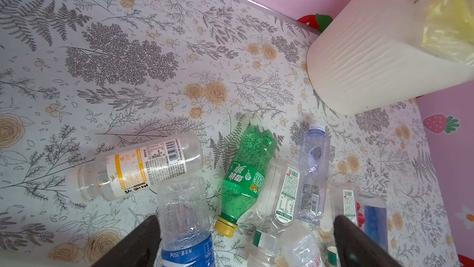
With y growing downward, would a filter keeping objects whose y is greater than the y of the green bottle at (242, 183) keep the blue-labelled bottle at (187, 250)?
Yes.

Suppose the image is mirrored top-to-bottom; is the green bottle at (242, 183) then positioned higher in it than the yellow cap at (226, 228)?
No.

